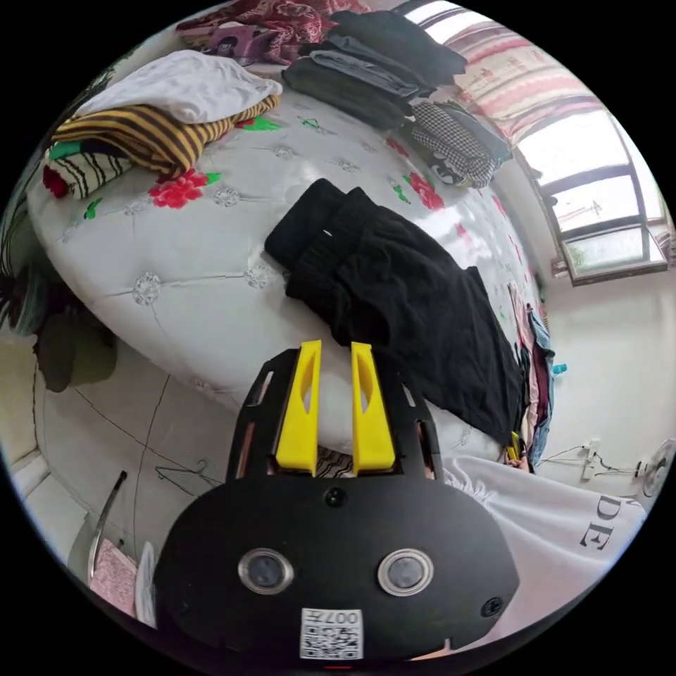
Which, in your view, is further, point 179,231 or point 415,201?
point 415,201

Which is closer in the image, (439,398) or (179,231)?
(179,231)

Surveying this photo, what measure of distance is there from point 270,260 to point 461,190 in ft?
2.802

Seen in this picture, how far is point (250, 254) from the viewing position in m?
0.192

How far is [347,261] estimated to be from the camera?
21.5 centimetres

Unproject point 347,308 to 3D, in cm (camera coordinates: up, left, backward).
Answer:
(3.8, -0.7, -21.0)

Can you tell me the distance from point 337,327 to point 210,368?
0.138m

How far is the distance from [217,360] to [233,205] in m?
0.185

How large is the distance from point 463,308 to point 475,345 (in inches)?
3.67

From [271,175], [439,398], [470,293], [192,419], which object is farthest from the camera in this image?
[192,419]

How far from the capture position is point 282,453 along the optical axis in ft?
0.205

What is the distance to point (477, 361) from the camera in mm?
401

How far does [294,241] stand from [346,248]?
2.35 inches

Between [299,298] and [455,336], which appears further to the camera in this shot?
[455,336]

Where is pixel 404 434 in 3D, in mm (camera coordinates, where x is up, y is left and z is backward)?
(-35, -25, -69)

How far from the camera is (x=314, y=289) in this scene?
19.7 centimetres

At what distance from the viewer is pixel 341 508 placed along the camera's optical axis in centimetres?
4.3

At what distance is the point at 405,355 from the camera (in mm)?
257

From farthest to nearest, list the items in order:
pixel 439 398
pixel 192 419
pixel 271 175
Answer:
1. pixel 192 419
2. pixel 439 398
3. pixel 271 175

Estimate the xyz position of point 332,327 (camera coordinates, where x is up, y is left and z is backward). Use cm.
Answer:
(1.7, 0.8, -21.4)

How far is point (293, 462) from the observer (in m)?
0.061

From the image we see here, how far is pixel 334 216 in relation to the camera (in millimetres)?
204

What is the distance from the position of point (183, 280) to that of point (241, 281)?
61 millimetres
